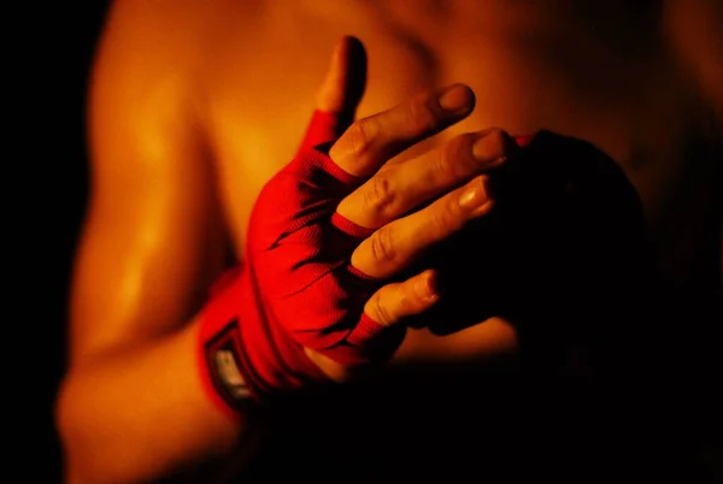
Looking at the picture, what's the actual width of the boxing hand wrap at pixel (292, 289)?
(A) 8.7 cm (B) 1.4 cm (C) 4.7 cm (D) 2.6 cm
(A) 8.7 cm
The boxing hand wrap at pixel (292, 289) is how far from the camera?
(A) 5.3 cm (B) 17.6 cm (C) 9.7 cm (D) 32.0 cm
(D) 32.0 cm
